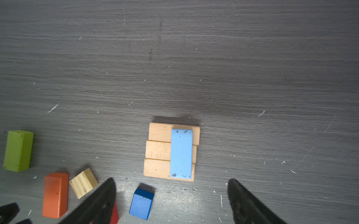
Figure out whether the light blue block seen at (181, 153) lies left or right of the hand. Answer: Going by the photo, right.
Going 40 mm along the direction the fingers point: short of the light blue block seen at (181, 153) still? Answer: Yes.
